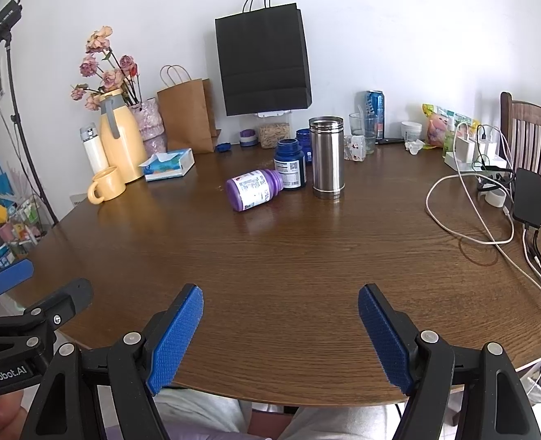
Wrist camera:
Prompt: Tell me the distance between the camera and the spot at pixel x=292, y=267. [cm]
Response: ~33.8 centimeters

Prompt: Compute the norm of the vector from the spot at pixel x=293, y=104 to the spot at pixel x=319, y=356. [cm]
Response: ~63.3 centimeters

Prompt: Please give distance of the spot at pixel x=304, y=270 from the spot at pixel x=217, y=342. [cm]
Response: ~14.8 centimeters

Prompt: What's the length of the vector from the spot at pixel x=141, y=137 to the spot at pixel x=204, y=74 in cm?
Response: ~30.6 centimeters

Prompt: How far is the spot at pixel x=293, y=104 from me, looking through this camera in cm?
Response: ~65.7 centimeters

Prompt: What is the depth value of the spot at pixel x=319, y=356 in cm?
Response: ~22.5 centimeters

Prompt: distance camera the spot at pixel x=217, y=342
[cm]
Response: ~25.4 centimeters

